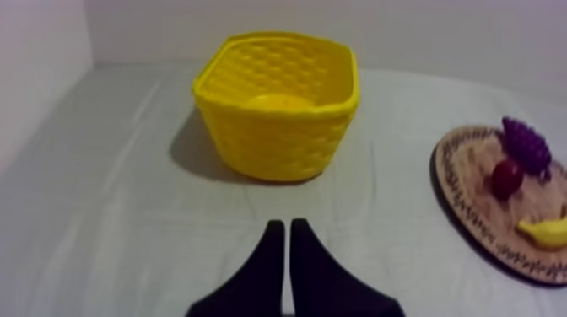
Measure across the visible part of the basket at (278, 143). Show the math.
Actual size ~ 17.5 cm
Edges: (197, 106), (358, 106)
Size in pixels = 358 - 197 = 161 px
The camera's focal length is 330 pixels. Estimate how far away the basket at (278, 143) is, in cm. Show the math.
Distance from the camera = focal length * actual size / size in pixels = 330 * 17.5 / 161 = 35.9 cm
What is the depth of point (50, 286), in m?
0.259
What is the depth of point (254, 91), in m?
0.537
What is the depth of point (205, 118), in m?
0.361
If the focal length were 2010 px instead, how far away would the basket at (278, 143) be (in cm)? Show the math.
Distance from the camera = focal length * actual size / size in pixels = 2010 * 17.5 / 161 = 218.5 cm
